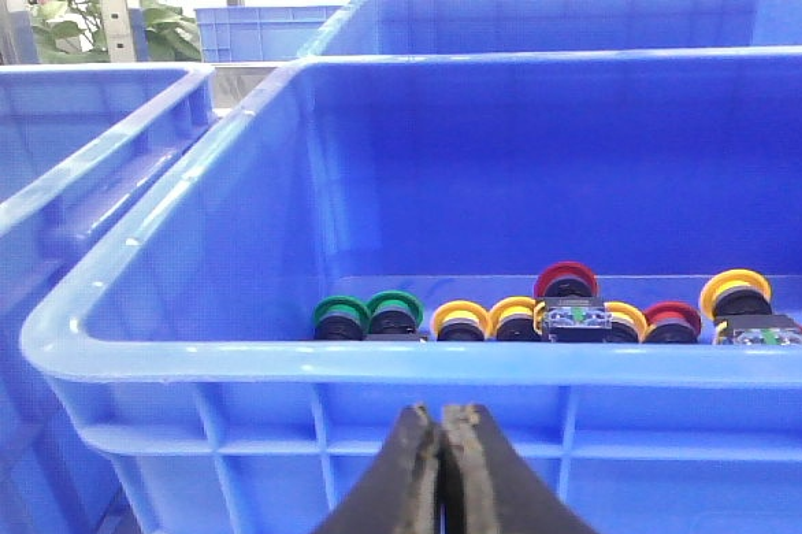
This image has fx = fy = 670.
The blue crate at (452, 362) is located 0.05 m from the end effector's fingertips.
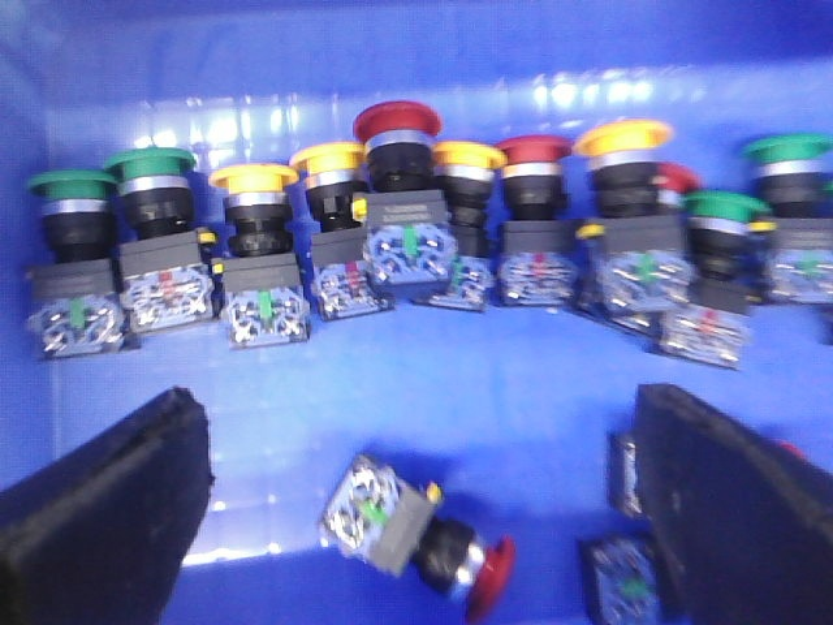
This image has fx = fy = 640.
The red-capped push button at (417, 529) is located 0.16 m from the end effector's fingertips.
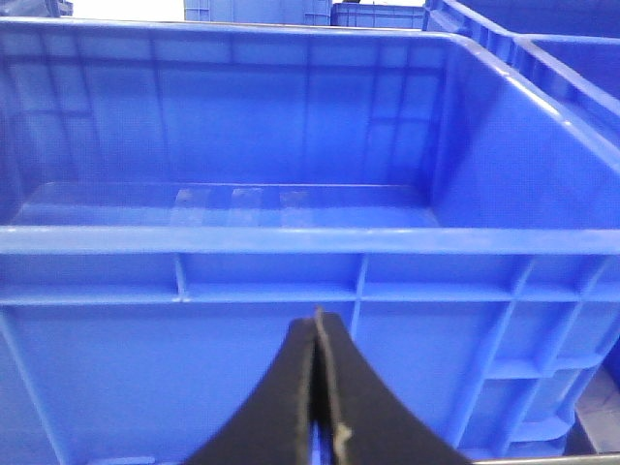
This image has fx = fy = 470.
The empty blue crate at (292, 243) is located 0.06 m from the end effector's fingertips.
